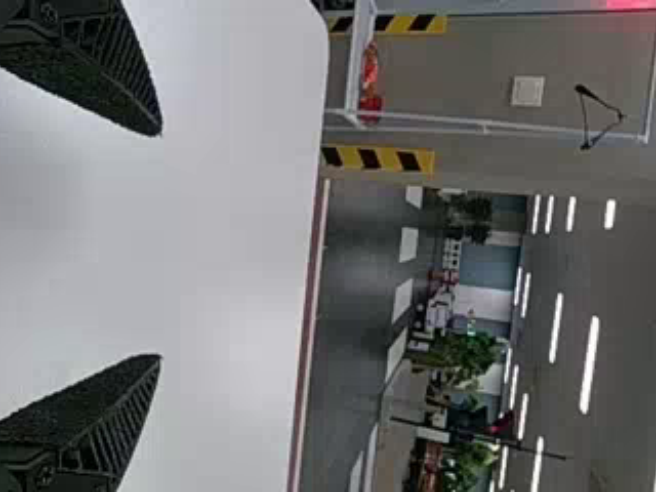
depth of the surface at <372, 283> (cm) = 506.0
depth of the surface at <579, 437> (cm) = 594.0
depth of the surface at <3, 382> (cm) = 23.2
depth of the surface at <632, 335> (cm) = 448.7
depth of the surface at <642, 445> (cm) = 399.2
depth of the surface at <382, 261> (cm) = 551.1
